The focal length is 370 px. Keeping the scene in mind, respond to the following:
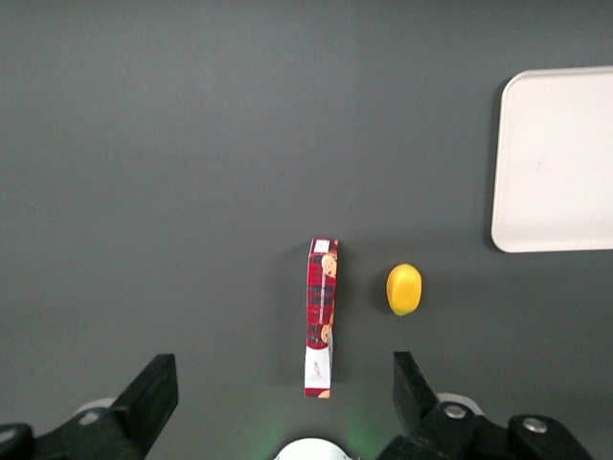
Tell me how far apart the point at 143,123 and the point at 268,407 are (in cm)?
53.3

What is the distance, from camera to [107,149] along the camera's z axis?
1.889 ft

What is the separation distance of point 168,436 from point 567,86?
894mm

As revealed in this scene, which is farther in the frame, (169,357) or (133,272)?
(133,272)

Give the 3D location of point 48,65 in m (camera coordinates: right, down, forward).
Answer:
(-0.388, -0.252, 0.549)

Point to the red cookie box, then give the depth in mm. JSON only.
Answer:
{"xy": [322, 316], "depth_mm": 538}

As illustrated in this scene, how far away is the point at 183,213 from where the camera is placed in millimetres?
597

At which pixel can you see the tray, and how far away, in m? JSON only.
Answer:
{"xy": [556, 158], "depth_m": 0.558}

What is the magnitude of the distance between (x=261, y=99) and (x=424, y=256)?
354mm

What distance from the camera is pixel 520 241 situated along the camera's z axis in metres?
0.590

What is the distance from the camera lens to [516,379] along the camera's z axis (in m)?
0.650

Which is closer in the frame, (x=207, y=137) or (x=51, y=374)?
(x=207, y=137)

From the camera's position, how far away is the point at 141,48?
54.0cm

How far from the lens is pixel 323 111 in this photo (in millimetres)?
554

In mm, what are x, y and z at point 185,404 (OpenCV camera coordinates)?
(-230, 314, 684)

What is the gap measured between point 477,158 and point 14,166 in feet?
2.374

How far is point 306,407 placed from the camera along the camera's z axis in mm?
677

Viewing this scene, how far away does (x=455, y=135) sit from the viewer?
0.556 meters

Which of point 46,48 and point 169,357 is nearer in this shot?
point 169,357
